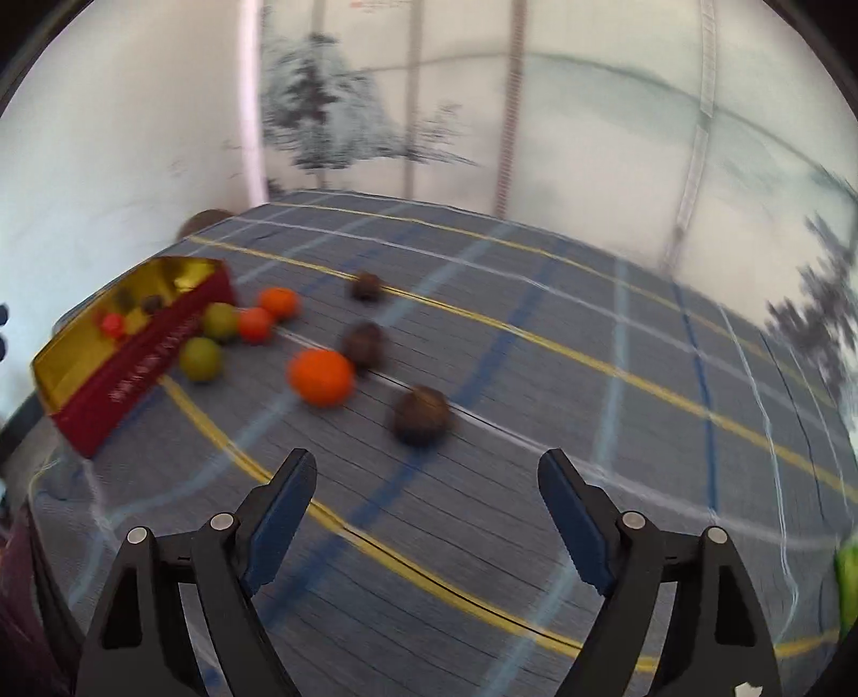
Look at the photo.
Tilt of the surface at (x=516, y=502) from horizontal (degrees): 0
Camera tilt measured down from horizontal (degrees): 39
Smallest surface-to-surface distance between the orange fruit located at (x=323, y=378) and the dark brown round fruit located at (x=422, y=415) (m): 0.03
